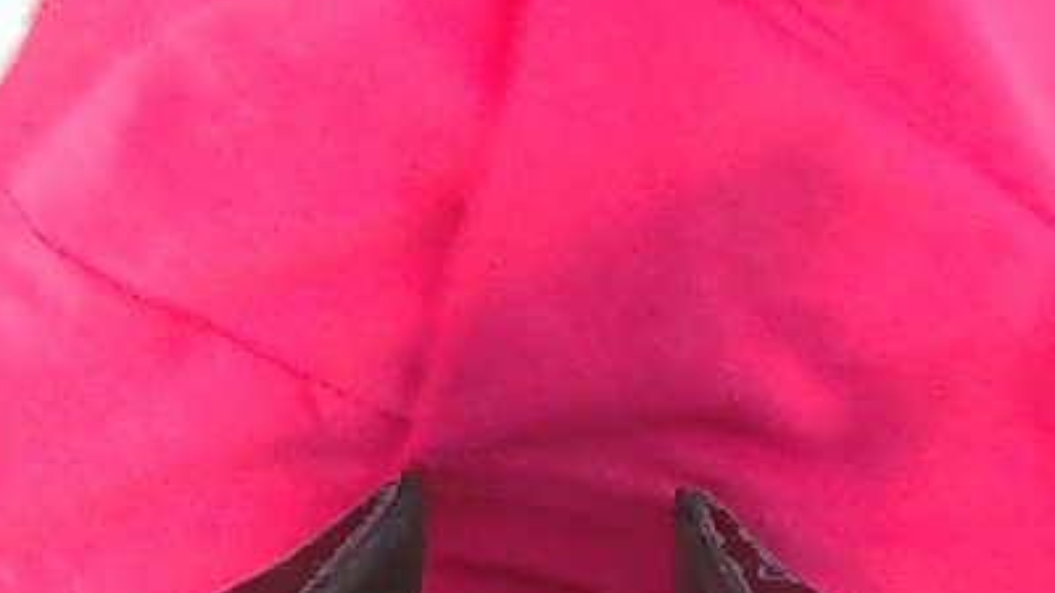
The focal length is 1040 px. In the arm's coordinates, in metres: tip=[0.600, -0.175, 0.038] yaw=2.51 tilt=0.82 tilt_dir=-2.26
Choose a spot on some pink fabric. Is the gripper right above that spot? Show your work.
Pink fabric: at (892, 148)
Where the gripper would land: (545, 502)
Gap right in the image ~ 0.050 m
Gap up in the image ~ 0.053 m
Image right, in the arm's axes = (cos(yaw), sin(yaw)) = (cos(2.51), sin(2.51)) = (-0.807, 0.590)
Image up, in the arm's axes = (-sin(yaw), cos(yaw)) = (-0.590, -0.807)
Move = gap right * image right + gap up * image up = 0.050 * (-0.807, 0.590) + 0.053 * (-0.590, -0.807) = (-0.072, -0.013) m
New position = tip + move = (0.600, -0.175) + (-0.072, -0.013) = (0.528, -0.188) m
Length of the move = sqrt((-0.072)**2 + (-0.013)**2) = 0.073 m
Lined up (within 0.02 m)? 0.073 >= 0.02, so no
